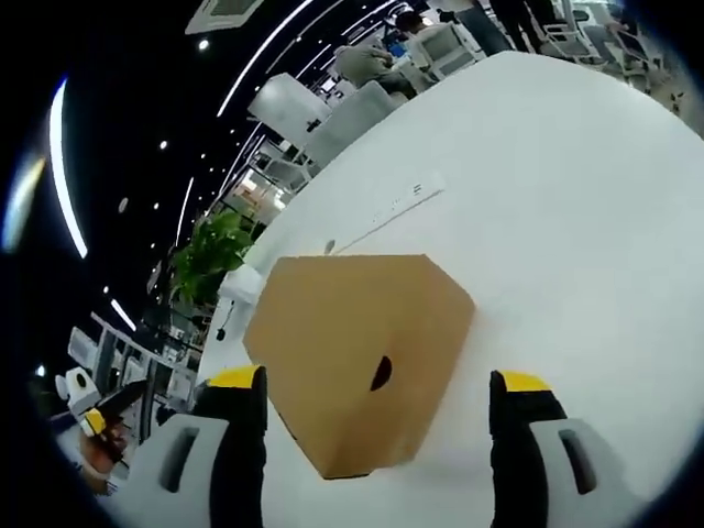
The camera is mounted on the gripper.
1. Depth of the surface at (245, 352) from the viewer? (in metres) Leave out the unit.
0.563
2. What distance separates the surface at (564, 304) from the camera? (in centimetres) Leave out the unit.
13.2
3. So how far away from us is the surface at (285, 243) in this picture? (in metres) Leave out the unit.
0.759
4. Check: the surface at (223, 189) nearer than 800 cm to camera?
Yes.
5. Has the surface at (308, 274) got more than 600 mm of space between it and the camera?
No.
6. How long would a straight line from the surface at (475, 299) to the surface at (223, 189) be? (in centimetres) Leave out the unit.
684.4
